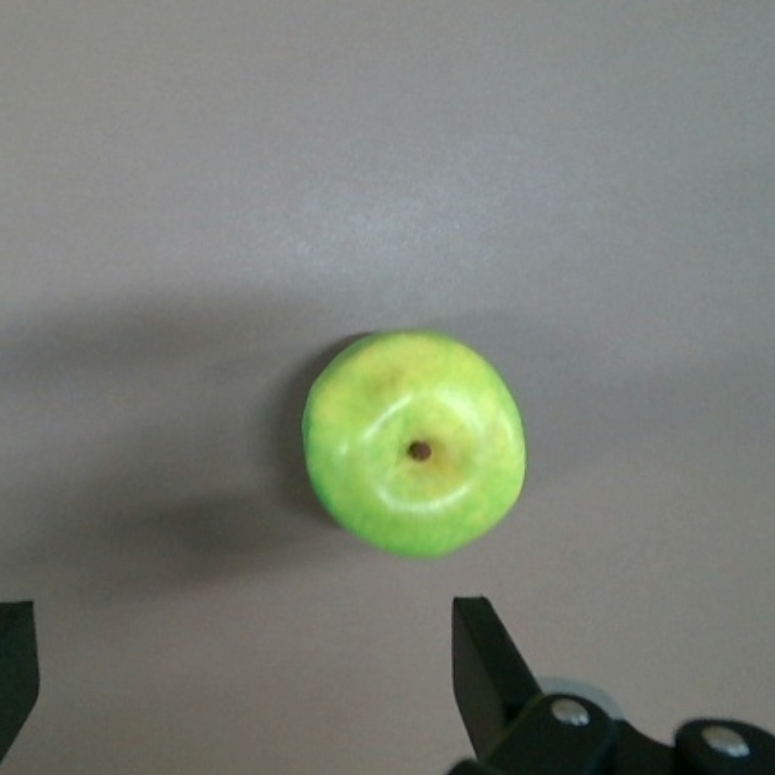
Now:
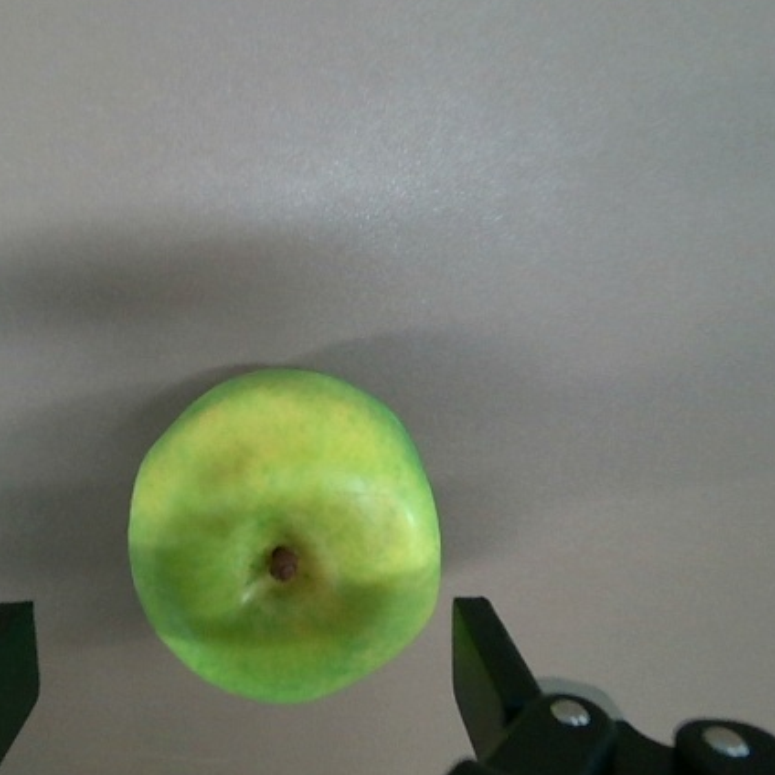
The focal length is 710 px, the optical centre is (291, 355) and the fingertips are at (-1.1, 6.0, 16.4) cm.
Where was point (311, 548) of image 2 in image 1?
[441, 439]
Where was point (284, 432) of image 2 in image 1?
[423, 359]
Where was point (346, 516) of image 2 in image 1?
[466, 415]
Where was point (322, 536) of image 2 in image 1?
[450, 428]
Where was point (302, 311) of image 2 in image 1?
[412, 293]
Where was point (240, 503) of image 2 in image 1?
[394, 405]
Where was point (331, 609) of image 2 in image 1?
[455, 481]
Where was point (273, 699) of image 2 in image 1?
[414, 549]
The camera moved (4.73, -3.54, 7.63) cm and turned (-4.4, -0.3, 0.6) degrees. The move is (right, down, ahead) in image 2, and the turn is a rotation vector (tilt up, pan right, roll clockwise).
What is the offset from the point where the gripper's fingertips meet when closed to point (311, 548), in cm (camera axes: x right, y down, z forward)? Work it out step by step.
In image 1: (441, 439)
Lens distortion: small
Corrected for the turn = (441, 439) rotated by (4.4, 0.3, -0.6) degrees = (445, 383)
Parallax in y = 383 - 548 = -165 px
Pixels from centre = 383 - 355 = 28 px
Depth = (focal length · move down - pixels from centre · move ahead) / parallax = (710 · (-3.54) - 28 · 7.63) / (-165) = (-2513.4 - 213.64) / (-165) = -2727.04 / (-165) = 16.5 cm
Right of the camera = (x - centre x) · depth / focal length = (311 - 291) · 16.5 / 710 = 0.5 cm
Down from the camera = (y - centre y) · depth / focal length = (548 - 355) · 16.5 / 710 = 4.5 cm
From the fingertips = (right, down, depth) - fingertips = (0.5, 4.5, 16.5) - (-1.1, 6.0, 16.4) = (1.6, -1.5, 0.1) cm
If I closed now, would that point be between the fingertips? maybe
